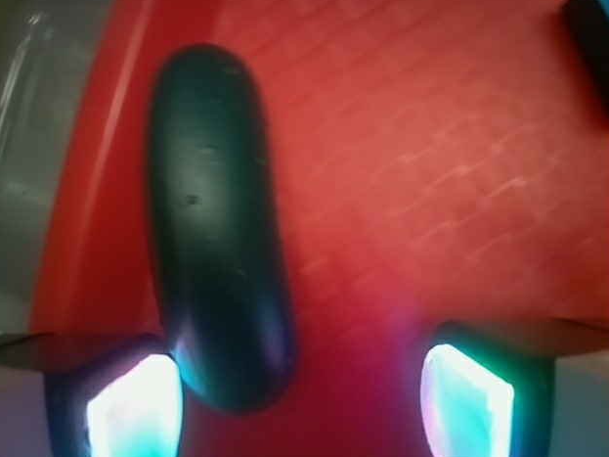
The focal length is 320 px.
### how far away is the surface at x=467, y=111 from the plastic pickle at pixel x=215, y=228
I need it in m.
around 0.070 m

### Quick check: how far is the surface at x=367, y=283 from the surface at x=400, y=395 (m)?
around 0.032 m

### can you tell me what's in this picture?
a long, rounded dark green object that looks like a pickle or cucumber lies on a textured red surface, with two glowing gripper fingers at the bottom and part of a dark object in the top right corner.

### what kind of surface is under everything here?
it's a red surface with a woven-looking texture, like a tray or bin bottom.

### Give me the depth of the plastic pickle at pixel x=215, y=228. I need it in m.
around 0.067 m

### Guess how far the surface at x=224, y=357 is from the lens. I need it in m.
around 0.070 m

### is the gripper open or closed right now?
it's open, with a clear gap between the two fingers.

